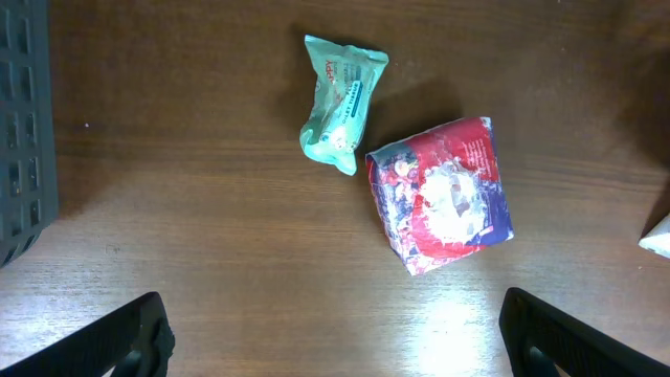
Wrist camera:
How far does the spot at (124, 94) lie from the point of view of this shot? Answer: Maybe 33 centimetres.
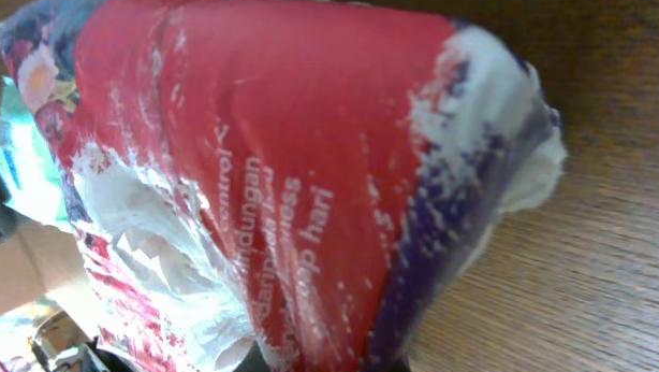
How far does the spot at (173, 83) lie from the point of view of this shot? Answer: Maybe 7 centimetres.
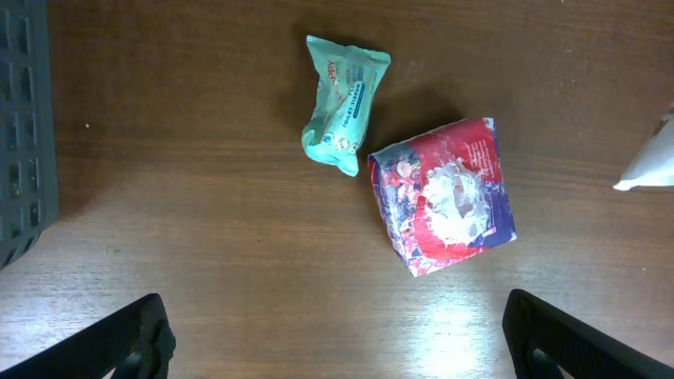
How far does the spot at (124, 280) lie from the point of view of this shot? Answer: Maybe 36 centimetres.
